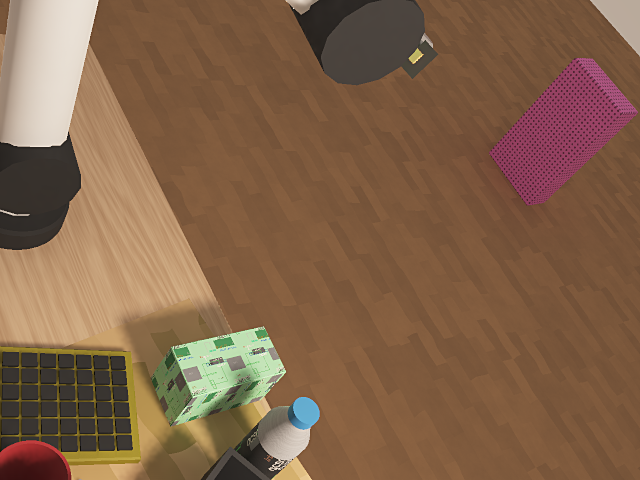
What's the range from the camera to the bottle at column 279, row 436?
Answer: approx. 787 mm
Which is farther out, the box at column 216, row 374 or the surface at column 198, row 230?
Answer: the surface at column 198, row 230
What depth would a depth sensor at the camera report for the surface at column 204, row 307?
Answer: approx. 991 mm
